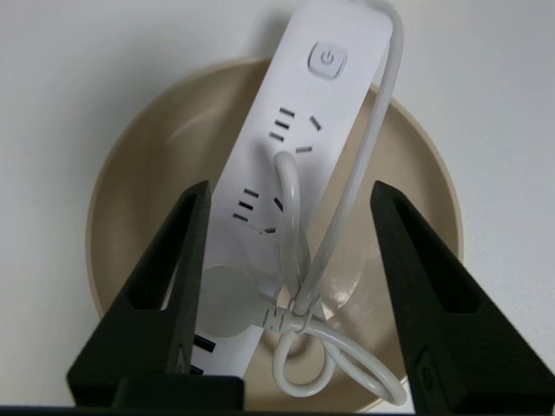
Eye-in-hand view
> What distance is the point at (125, 111) from the camera at in cm? A rough figure will do. Reply in plain English.
It's about 26 cm away.
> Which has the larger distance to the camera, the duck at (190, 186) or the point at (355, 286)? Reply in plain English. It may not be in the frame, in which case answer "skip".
skip
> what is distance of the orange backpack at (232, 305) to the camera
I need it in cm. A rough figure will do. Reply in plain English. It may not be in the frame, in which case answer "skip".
skip
> Please report the distance between the lens and the point at (202, 166). I need it in cm. A rough figure will do. Reply in plain English.
I'd estimate 25 cm.
> What distance separates the point at (26, 138) from the brown plate at (148, 174) in cm? A rough figure will do. Reply in plain English. It may not be in the frame, in which case answer "skip".
Roughly 10 cm.
